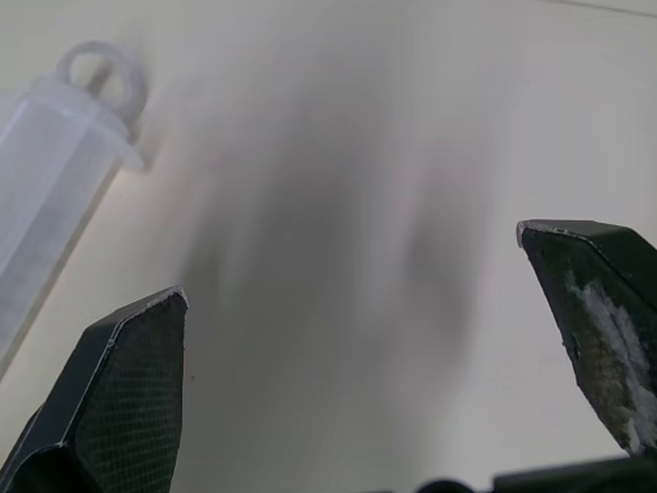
Find the distance between pixel (544,248) and the camera. Roughly is fine.
9 cm

Find the distance between pixel (273,308) and the camera. Roughly is fine.
17 cm

Find the distance between pixel (344,72) and the camera. Roughly is fine.
21 cm

Find the distance between pixel (28,216) and the camera. Roughly is fine.
16 cm

Find the distance between pixel (416,451) and the camera. Roughly is fine.
15 cm

Find the distance between pixel (57,316) and the camera. Roughly is fine.
16 cm

How far is pixel (28,216) located from pixel (416,451)? Roughly is fine.
14 cm

i need the depth for pixel (264,328)
Roughly is fine.
16 cm

